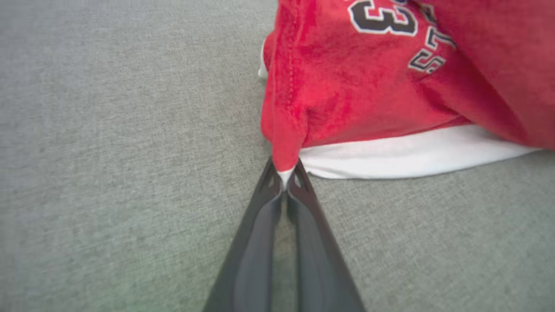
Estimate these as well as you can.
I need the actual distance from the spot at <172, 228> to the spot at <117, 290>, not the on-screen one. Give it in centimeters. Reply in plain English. The spot at <117, 290> lies at a distance from the spot at <172, 228> of about 2.5 centimeters.
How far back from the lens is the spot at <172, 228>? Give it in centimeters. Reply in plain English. From where the picture was taken, the spot at <172, 228> is about 8.2 centimeters away.
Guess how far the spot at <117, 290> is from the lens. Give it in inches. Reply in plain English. The camera is separated from the spot at <117, 290> by 2.7 inches.
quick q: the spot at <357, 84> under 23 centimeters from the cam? yes
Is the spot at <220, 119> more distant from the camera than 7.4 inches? no
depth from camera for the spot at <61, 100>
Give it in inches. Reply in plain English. From the lens, the spot at <61, 100> is about 4.1 inches away.
